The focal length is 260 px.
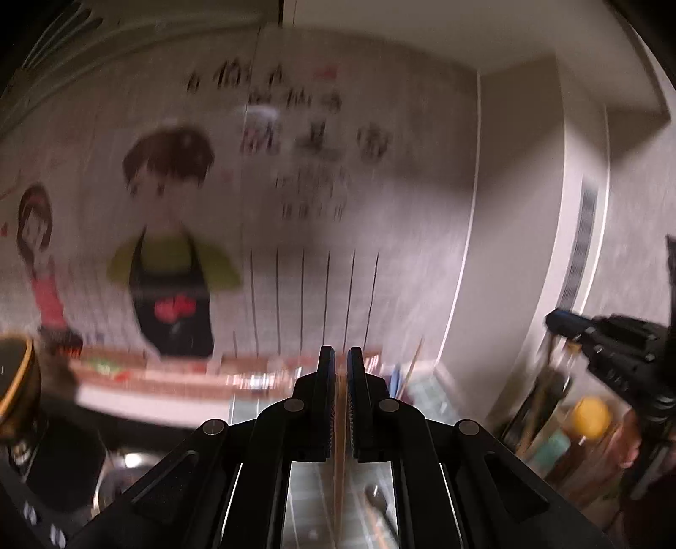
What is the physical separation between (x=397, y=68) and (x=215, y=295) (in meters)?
0.481

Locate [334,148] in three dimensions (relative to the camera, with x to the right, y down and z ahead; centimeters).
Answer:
(-0.7, -20.0, 34.5)

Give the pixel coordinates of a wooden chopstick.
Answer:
(339, 469)

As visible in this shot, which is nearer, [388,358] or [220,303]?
[220,303]

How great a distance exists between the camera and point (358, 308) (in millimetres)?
457

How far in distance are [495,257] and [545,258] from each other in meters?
0.107

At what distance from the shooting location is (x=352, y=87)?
30.9 cm

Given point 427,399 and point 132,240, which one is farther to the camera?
point 427,399

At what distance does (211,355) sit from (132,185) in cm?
33.3

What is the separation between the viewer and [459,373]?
0.476m

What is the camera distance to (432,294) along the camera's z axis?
48.1 centimetres

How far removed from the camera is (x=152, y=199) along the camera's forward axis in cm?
30.9

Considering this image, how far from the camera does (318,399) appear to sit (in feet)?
0.265

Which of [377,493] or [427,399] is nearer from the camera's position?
[377,493]

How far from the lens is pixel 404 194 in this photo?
394 millimetres

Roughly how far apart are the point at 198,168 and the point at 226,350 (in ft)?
1.030

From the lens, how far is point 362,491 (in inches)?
12.26

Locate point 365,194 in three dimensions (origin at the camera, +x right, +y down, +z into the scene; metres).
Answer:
(0.040, -0.139, 0.382)
